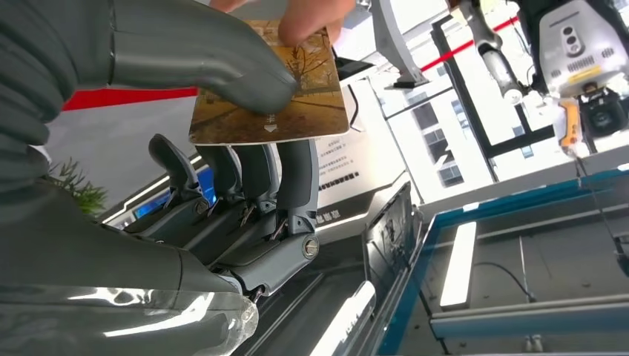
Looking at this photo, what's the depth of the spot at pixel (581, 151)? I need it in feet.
4.5
